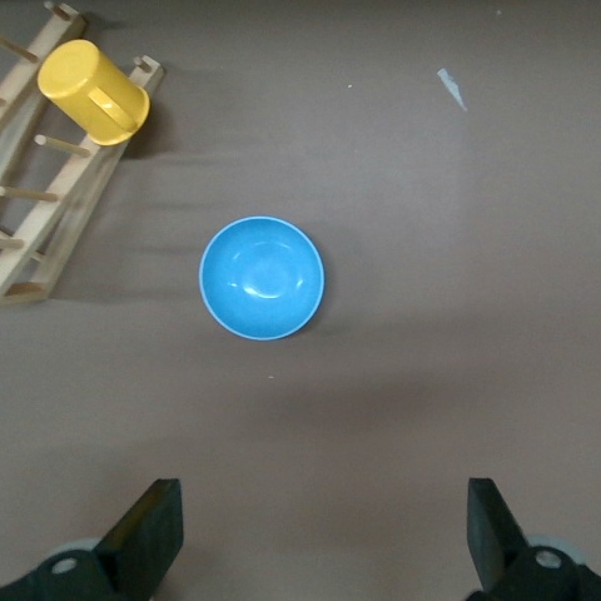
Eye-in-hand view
* **L/R of the blue bowl @ (261, 277) w.r.t. gripper:** left
* **the blue bowl @ (261, 277) above/below tool axis (wrist cam) (centimetres):** 6.0 up
* **the blue bowl @ (261, 277) ahead of fingertips along the approach axis (centimetres):** 40.4
